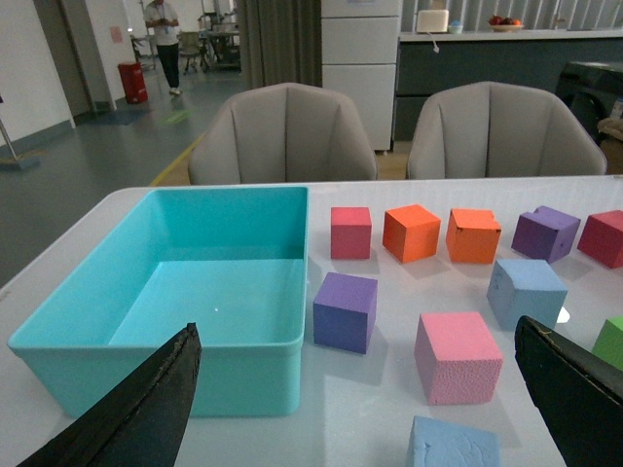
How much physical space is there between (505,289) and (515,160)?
2.285 feet

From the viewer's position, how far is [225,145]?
39.92 inches

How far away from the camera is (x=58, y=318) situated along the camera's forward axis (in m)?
0.364

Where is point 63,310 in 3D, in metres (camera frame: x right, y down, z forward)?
(-0.239, 0.069, 0.371)

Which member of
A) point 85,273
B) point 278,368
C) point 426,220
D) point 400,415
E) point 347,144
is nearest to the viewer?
point 278,368

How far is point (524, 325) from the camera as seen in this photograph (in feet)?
0.313

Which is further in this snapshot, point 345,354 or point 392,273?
point 392,273

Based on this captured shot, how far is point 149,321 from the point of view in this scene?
47.9 cm

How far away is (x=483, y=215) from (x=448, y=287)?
0.128 meters

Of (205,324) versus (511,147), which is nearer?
(205,324)

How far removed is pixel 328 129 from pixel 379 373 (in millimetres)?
727

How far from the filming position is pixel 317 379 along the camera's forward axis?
0.398m

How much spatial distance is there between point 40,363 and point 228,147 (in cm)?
78.4

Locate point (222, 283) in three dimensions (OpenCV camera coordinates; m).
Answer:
(-0.124, 0.062, 0.544)

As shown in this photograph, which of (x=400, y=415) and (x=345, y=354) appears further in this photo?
(x=345, y=354)

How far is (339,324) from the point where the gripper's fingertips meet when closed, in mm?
317

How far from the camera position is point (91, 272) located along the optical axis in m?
0.418

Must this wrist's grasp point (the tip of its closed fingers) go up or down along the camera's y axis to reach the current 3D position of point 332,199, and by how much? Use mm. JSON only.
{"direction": "up", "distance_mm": 101}

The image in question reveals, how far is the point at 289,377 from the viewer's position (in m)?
0.326

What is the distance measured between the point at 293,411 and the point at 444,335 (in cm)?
15.7

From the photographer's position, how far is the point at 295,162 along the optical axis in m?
1.047

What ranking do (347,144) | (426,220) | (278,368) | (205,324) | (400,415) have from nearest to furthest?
(278,368)
(400,415)
(205,324)
(426,220)
(347,144)

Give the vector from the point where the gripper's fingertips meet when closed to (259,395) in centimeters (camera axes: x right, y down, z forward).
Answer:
(-5.4, 11.5, 23.5)

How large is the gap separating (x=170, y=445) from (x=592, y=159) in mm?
1106

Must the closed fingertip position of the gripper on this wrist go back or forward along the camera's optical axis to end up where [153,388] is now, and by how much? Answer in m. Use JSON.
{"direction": "back", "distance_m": 0.026}

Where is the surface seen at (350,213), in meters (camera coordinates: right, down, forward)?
(0.059, -0.038, 0.584)

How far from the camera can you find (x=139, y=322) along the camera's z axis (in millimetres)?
477
